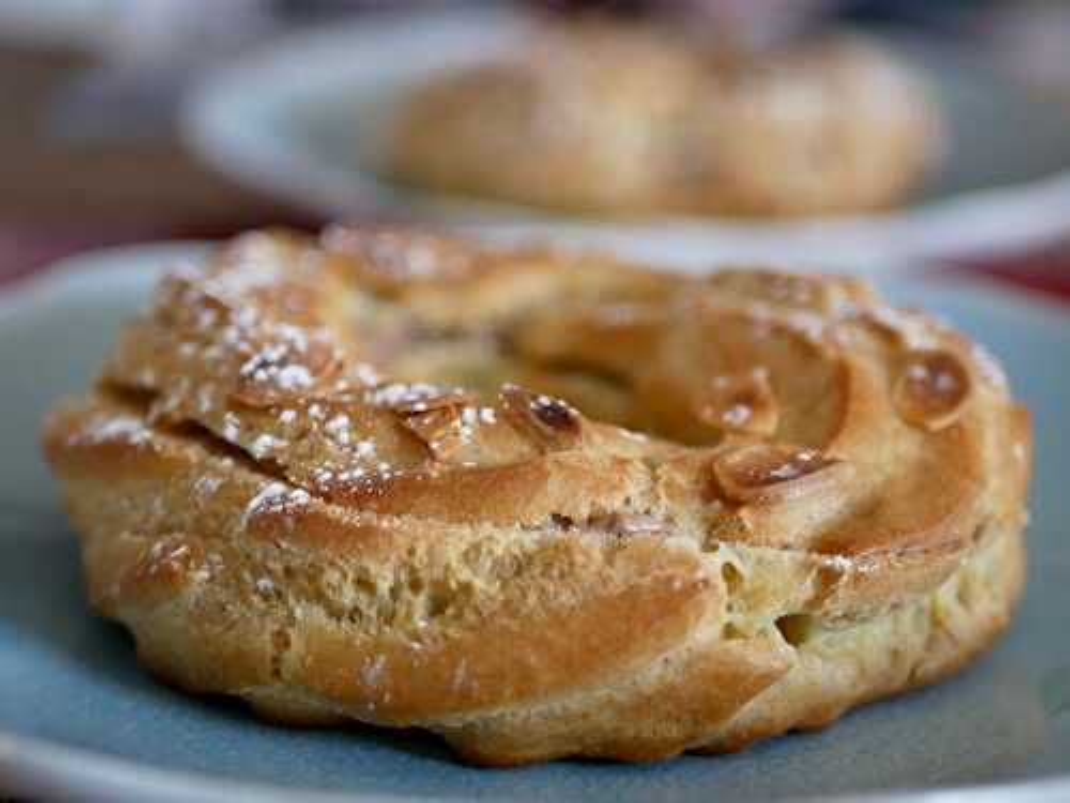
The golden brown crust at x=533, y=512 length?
Around 9.9 cm long.

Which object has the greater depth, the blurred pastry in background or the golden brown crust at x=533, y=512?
Looks like the blurred pastry in background.

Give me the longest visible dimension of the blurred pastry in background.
It measures roughly 9.7 cm.

